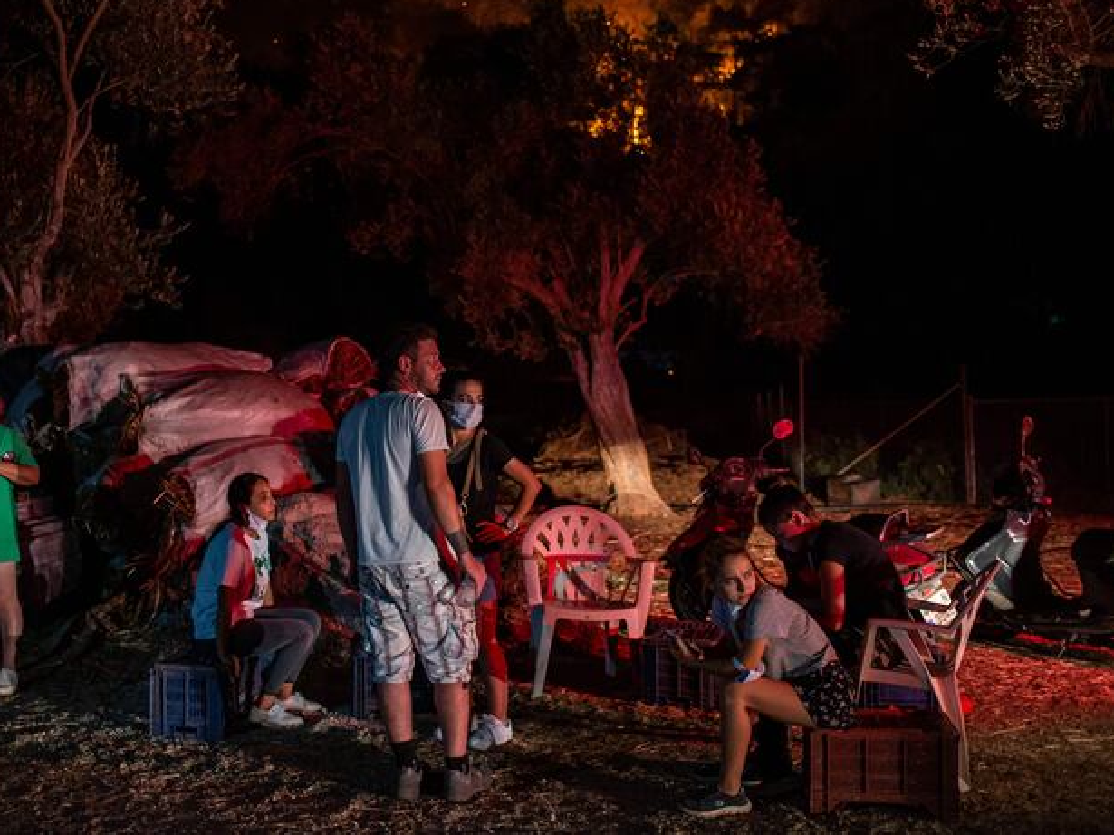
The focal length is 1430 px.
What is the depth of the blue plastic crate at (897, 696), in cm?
677.0
